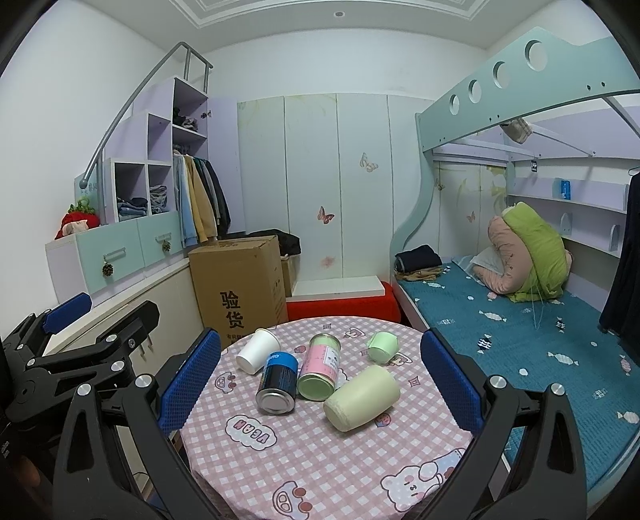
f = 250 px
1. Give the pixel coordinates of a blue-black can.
(278, 382)
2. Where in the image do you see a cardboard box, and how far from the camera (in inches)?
(240, 288), 47.4 inches
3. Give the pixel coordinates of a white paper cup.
(257, 351)
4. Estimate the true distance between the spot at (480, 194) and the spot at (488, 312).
About 44.3 inches
